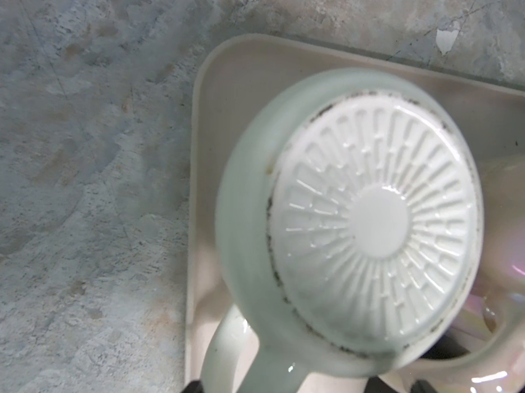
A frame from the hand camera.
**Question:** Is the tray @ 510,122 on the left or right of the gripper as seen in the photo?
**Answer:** Right.

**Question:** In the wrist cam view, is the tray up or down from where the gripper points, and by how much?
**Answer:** 3.4 centimeters up.

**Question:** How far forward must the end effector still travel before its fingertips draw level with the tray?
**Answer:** About 17.9 centimeters.

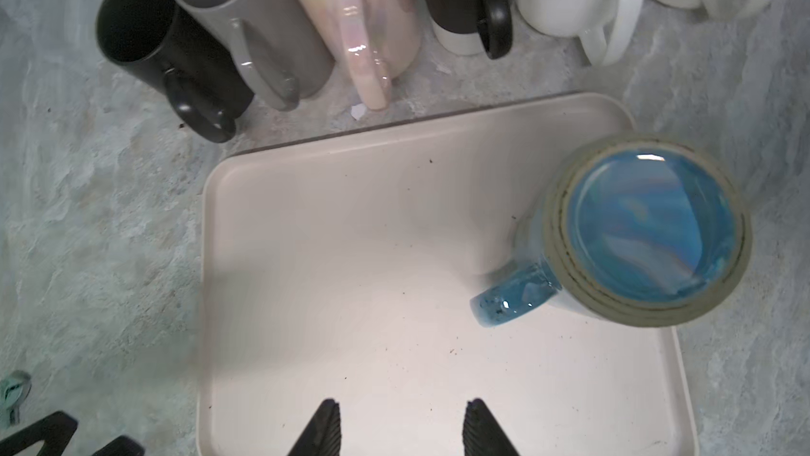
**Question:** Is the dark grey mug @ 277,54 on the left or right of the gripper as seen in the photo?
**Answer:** Left.

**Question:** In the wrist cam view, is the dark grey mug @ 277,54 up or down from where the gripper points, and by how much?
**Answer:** 9.1 centimeters up.

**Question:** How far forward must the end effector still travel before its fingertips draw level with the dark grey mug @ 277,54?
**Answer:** About 23.3 centimeters.

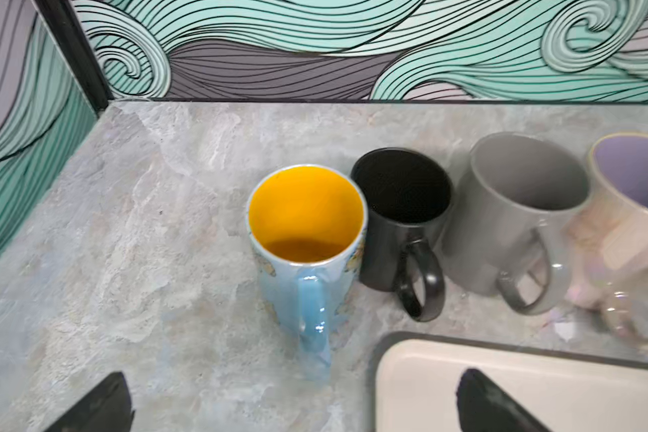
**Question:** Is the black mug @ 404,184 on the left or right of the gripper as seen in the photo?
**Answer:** Right.

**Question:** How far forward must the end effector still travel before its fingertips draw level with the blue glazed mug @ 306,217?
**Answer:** About 19.0 centimeters.

